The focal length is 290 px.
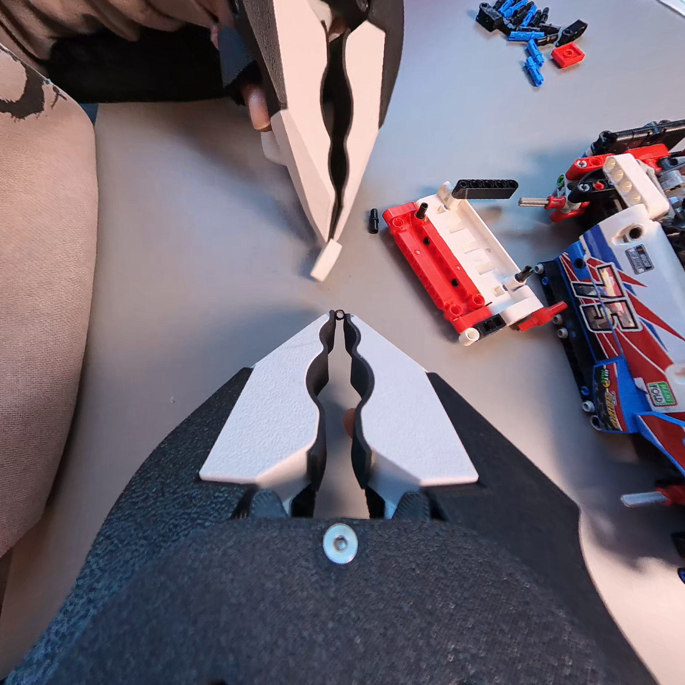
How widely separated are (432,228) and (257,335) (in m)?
0.127

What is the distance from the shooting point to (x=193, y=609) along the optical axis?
0.042 metres

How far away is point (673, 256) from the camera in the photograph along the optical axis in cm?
12.0

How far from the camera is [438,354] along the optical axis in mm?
166

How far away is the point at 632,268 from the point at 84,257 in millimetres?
299

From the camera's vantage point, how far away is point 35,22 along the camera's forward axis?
0.209m

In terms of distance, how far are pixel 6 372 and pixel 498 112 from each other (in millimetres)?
334

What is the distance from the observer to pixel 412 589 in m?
0.044

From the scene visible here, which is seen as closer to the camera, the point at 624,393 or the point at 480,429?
the point at 480,429

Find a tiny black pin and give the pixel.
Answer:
(339, 313)

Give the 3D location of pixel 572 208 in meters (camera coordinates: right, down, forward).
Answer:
(0.132, -0.077, 0.165)

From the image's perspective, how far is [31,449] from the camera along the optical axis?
0.466 ft

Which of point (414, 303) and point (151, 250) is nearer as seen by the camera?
point (414, 303)

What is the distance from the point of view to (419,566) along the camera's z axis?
0.047 metres

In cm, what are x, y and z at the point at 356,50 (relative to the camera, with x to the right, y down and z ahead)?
(0.7, -14.1, 13.9)

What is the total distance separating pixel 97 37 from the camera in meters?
0.225

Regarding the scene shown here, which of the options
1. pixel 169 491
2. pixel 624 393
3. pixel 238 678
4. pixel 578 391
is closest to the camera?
pixel 238 678

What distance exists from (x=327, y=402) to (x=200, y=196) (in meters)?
0.174
